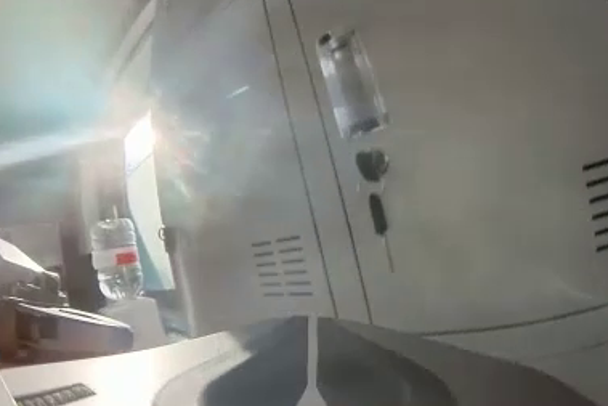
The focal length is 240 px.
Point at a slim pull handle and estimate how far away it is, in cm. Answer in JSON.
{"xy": [353, 85], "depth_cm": 18.8}
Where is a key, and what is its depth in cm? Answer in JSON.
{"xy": [374, 199], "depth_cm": 18.4}
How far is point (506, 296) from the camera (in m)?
0.136
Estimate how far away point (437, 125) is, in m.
0.157
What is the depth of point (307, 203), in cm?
21.5
